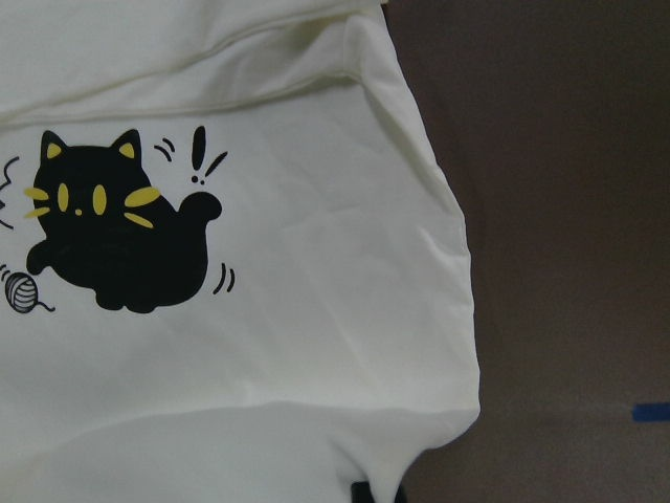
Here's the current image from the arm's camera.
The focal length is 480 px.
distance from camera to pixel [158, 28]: 30.2 centimeters.
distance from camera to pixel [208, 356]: 32.5 centimeters.
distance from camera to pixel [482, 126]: 26.6 centimeters.
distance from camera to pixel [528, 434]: 27.7 centimeters.
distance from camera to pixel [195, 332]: 32.6 centimeters.
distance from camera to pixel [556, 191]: 26.1 centimeters.
